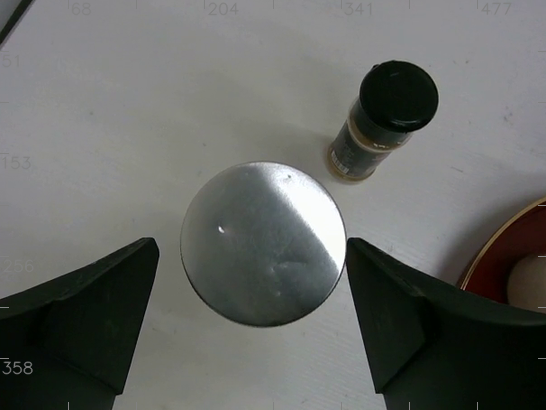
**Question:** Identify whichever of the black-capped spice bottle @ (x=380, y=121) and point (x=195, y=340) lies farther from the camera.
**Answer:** Point (x=195, y=340).

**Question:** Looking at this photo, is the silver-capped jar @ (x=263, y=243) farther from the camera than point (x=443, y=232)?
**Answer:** No.

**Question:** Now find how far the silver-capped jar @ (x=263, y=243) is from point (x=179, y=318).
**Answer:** About 16.5 cm.

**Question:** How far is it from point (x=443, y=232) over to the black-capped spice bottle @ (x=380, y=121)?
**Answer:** About 13.8 cm.

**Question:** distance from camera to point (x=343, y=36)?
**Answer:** About 31.0 cm.

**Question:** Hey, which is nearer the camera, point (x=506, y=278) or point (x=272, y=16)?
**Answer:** Point (x=506, y=278).

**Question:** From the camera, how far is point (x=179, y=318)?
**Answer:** About 25.3 cm.

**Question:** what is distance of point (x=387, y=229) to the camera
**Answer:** About 27.5 cm.

